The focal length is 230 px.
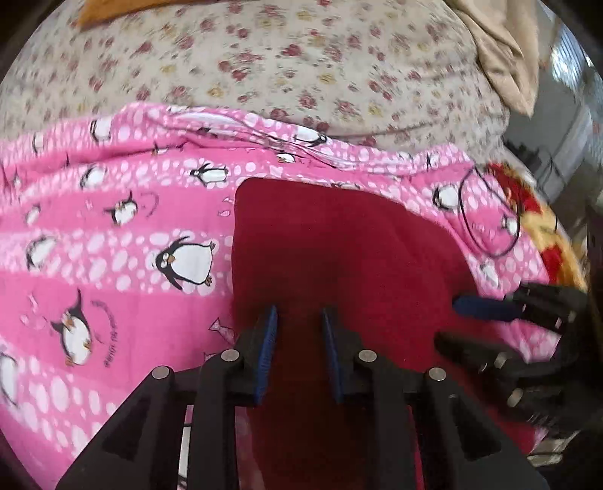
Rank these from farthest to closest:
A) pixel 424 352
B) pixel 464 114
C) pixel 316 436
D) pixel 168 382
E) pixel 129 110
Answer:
pixel 464 114 > pixel 129 110 > pixel 424 352 > pixel 316 436 > pixel 168 382

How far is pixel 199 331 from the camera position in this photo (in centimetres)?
13.3

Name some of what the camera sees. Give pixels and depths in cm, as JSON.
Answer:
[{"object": "floral bedsheet", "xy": [302, 57], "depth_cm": 28.2}, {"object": "dark red folded garment", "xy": [332, 241], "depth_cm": 15.4}, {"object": "pink penguin-print sheet", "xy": [124, 234], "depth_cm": 17.1}]

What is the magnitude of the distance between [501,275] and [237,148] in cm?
42.6

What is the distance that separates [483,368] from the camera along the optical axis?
96mm

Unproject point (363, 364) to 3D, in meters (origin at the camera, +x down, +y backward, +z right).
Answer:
(0.039, -0.073, 0.022)

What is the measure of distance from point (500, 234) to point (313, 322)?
1.110 ft

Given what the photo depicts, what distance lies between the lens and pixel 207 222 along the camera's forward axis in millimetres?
202

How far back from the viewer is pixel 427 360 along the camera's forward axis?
11.9 cm

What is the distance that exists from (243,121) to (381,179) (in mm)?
227

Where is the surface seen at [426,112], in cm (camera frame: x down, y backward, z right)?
(-28.0, -34.9, 24.6)

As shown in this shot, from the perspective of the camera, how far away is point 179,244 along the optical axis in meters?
0.176

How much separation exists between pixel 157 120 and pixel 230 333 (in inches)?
11.86

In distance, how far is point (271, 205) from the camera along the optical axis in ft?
0.553

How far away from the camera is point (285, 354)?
0.109m

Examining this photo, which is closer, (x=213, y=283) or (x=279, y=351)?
(x=279, y=351)

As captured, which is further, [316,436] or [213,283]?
[213,283]

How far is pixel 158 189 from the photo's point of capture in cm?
22.0
